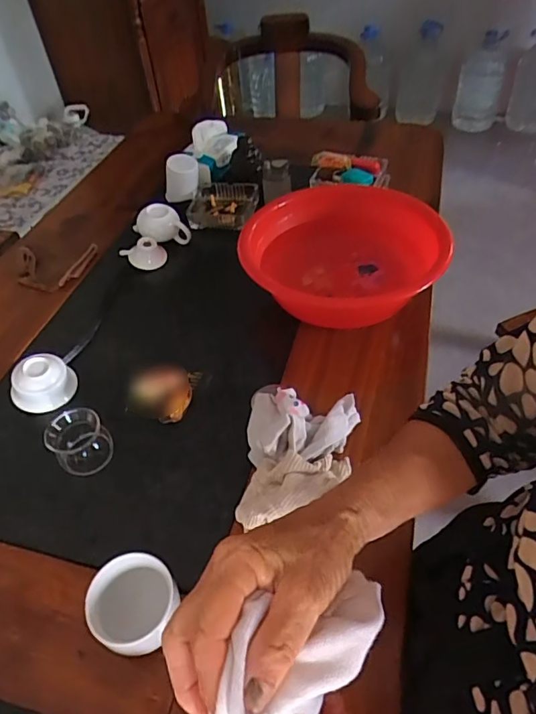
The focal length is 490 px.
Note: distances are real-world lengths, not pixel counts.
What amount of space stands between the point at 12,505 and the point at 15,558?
2.80 inches

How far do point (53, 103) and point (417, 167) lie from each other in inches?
74.54

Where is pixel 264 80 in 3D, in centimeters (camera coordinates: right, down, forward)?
(-1.8, -137.3, 244.0)

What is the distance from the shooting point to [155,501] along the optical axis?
0.56 meters

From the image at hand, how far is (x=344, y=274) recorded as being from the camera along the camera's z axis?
765mm

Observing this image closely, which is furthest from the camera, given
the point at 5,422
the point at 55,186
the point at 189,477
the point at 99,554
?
the point at 55,186

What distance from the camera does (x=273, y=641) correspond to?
0.761 feet

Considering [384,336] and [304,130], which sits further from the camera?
[304,130]

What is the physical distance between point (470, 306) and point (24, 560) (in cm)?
167.5

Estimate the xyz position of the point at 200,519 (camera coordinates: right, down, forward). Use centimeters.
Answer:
(-7.5, 18.2, 54.9)

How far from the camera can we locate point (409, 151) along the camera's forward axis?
1.07m

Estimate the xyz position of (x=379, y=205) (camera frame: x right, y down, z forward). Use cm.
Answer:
(18.2, -24.6, 80.0)

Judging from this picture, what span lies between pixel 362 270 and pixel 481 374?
16.55 inches

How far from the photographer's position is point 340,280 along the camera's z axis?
2.499 ft

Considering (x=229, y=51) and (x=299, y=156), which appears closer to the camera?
(x=299, y=156)

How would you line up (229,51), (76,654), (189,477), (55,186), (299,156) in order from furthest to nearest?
(229,51)
(55,186)
(299,156)
(189,477)
(76,654)

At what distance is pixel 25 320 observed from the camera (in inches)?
31.23

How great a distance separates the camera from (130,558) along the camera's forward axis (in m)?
0.45

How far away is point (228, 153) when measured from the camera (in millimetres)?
1037

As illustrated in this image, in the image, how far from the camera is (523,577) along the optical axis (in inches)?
11.56

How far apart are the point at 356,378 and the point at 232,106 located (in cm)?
218.1

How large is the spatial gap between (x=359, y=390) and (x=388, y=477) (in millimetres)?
331

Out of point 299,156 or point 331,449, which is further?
point 299,156
